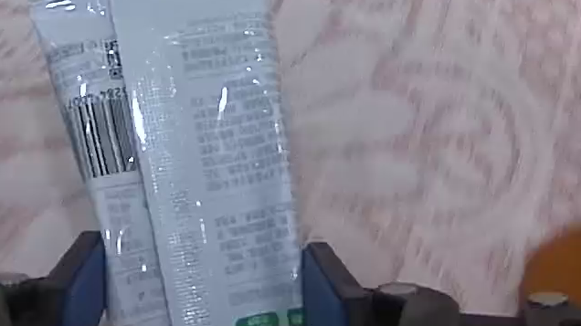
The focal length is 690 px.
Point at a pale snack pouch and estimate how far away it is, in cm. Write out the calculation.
Pixel: (199, 56)
Opposite edges: (149, 207), (290, 182)
Size in the image = √((290 − 149)² + (207 − 182)²) = 143 px
Real size ≈ 3.0 cm
Depth = focal length × real size ÷ size in the image = 690 × 3.0 ÷ 143 = 14.5 cm
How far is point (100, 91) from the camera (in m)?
0.143
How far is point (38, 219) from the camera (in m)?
0.204
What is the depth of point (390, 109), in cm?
22.0
